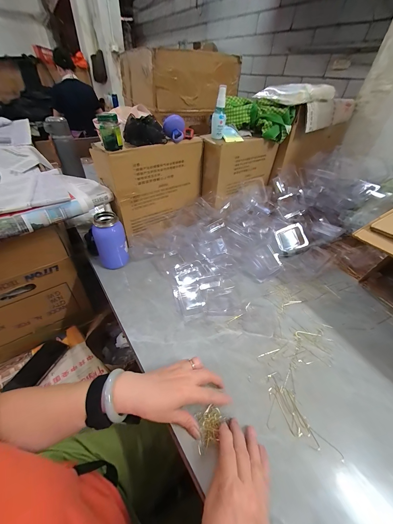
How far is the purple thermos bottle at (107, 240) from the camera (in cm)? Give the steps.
Endpoints: (102, 211), (116, 269)
Real span ≈ 15.5 cm
Span in the image = sqrt((116 - 102)^2 + (269 - 211)^2) = 60 px
Focal length ≈ 210 px
Distance from the camera = focal length * real span / span in the image = 210 * 15.5 / 60 = 54.2 cm
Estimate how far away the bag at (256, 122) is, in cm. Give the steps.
Endpoints: (225, 109), (291, 126)
Real span ≈ 21.4 cm
Span in the image = sqrt((291 - 225)^2 + (126 - 109)^2) = 68 px
Distance from the camera = focal length * real span / span in the image = 210 * 21.4 / 68 = 66.1 cm
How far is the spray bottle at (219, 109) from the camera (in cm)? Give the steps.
Endpoints: (222, 84), (216, 140)
Real span ≈ 15.6 cm
Span in the image = sqrt((222 - 216)^2 + (140 - 84)^2) = 56 px
Distance from the camera = focal length * real span / span in the image = 210 * 15.6 / 56 = 58.5 cm
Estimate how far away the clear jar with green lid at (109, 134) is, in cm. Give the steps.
Endpoints: (105, 112), (114, 151)
Real span ≈ 9.0 cm
Span in the image = sqrt((114 - 105)^2 + (151 - 112)^2) = 40 px
Distance from the camera = focal length * real span / span in the image = 210 * 9.0 / 40 = 47.2 cm
